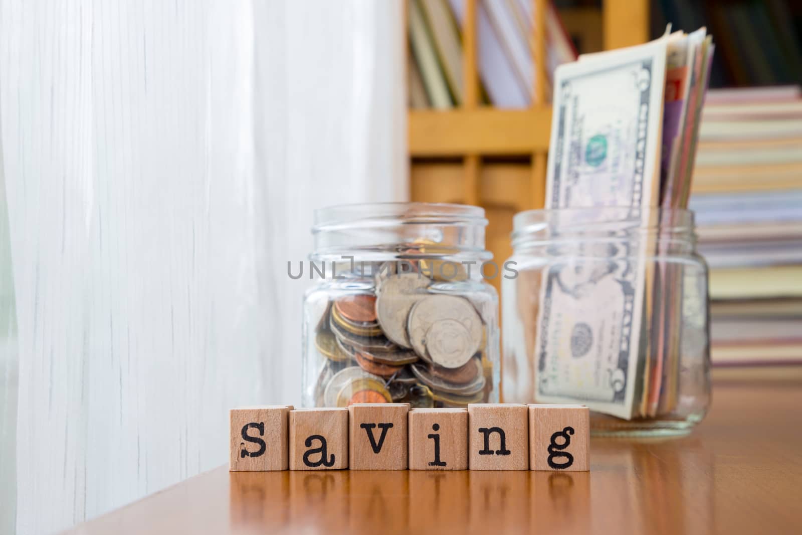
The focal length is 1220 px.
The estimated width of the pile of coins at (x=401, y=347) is 6.3 cm.
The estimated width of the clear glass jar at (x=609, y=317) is 9.9 cm.
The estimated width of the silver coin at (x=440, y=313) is 2.7 cm.
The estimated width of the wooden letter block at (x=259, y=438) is 2.0 cm.
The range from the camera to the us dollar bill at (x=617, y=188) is 54.0 cm.
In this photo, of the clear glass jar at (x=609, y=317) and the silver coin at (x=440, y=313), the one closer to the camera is the silver coin.
